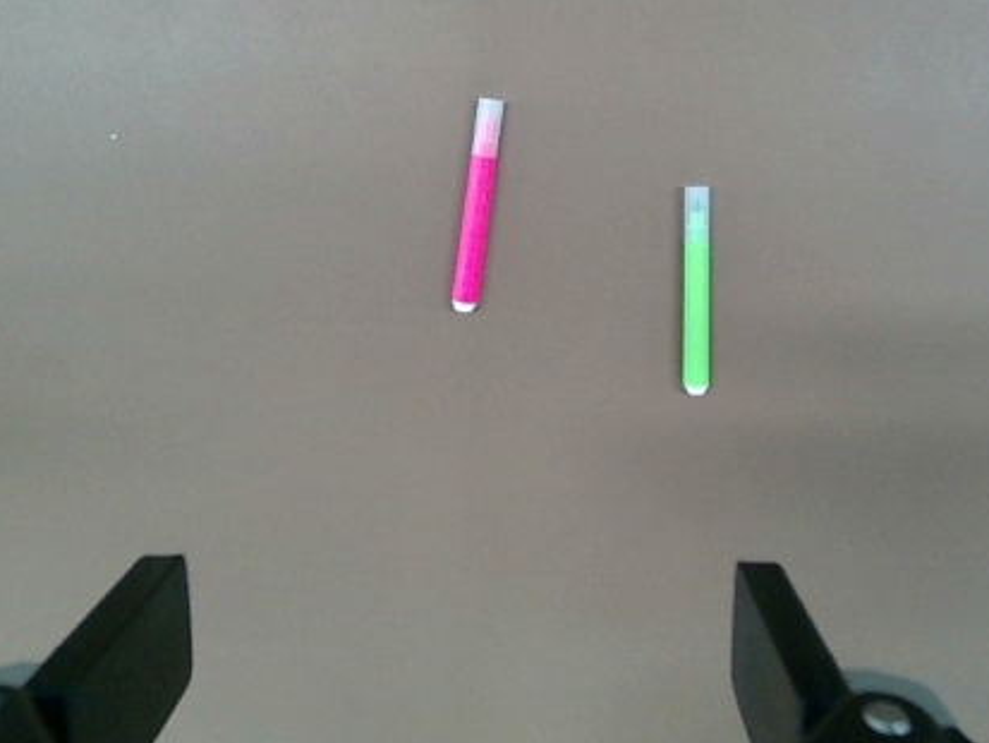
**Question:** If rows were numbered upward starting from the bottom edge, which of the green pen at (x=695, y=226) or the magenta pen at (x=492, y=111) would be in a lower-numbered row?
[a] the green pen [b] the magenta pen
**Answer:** a

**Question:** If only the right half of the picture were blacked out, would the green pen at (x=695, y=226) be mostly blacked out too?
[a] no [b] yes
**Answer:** b

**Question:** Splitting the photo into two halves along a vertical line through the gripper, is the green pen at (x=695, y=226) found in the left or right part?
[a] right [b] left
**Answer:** a

